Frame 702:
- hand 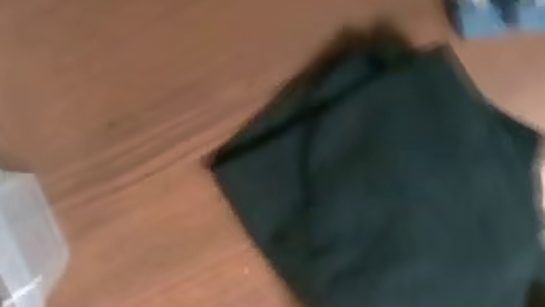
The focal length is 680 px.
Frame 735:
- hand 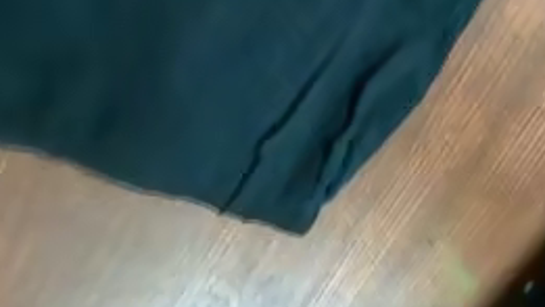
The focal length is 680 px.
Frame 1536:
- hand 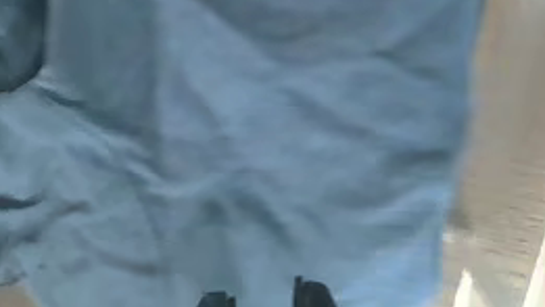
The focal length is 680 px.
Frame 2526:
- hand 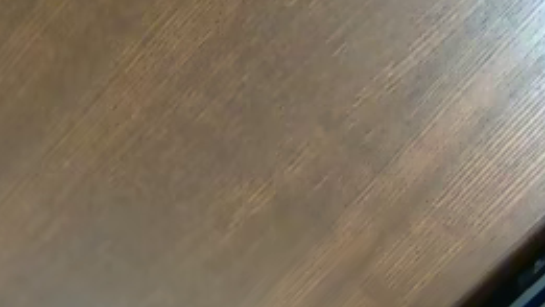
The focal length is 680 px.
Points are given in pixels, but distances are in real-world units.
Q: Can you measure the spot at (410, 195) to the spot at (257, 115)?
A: I get 99 millimetres.
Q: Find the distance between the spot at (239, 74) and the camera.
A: About 368 millimetres.
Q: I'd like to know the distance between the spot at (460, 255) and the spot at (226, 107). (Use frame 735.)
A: 142 millimetres or so.
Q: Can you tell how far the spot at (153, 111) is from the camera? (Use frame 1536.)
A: Estimated at 200 millimetres.
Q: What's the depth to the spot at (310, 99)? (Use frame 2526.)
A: The spot at (310, 99) sits about 374 millimetres away.
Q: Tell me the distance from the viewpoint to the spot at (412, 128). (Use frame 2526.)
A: 382 millimetres, roughly.
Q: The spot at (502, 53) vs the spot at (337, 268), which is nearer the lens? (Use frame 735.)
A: Should be the spot at (502, 53).
